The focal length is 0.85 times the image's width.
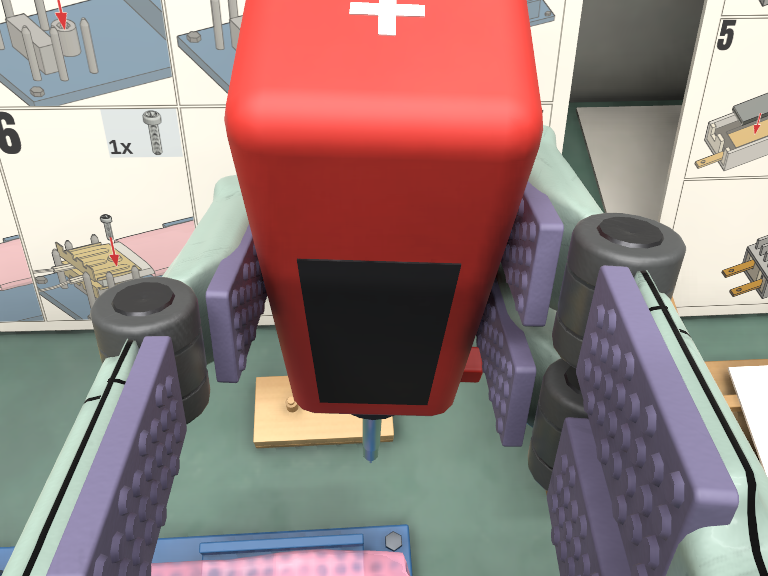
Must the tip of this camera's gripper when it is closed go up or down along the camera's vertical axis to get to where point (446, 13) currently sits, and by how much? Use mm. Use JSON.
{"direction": "up", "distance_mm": 31}

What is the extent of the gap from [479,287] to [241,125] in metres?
0.050

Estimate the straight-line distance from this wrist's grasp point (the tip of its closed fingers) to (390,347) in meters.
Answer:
0.019

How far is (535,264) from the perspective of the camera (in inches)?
3.82

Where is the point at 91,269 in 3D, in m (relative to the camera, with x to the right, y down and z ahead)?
(-0.175, -0.011, 0.394)

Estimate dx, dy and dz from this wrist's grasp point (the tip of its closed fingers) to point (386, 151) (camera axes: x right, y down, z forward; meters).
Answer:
(0.001, -0.011, -0.047)

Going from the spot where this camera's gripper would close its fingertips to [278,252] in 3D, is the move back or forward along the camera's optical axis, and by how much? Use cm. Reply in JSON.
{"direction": "back", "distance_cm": 2.7}

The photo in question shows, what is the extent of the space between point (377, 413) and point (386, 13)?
10.4 centimetres

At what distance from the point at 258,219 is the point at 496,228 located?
0.035 meters

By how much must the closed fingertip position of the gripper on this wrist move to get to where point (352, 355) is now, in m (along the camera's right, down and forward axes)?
(-0.005, 0.020, 0.005)

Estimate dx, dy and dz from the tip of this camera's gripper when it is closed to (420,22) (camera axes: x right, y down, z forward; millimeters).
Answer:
(6, -29, -42)

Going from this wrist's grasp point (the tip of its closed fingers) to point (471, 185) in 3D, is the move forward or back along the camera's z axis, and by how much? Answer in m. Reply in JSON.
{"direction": "back", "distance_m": 0.042}

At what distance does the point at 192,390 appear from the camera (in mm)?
100

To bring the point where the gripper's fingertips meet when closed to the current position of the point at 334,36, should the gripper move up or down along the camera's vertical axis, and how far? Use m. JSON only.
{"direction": "up", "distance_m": 0.026}

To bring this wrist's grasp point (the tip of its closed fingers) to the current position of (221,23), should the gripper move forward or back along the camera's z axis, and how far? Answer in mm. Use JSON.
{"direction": "forward", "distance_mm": 201}

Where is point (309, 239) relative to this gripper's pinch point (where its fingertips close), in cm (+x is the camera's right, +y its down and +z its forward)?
(-1.0, -0.1, -3.1)

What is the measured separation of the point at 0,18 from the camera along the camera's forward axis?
0.325 meters

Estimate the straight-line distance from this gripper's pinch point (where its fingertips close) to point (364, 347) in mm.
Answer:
19

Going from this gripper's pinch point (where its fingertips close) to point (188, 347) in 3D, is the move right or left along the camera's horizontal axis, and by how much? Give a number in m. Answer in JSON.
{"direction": "left", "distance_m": 0.028}

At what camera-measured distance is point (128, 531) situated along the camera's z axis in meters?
0.071
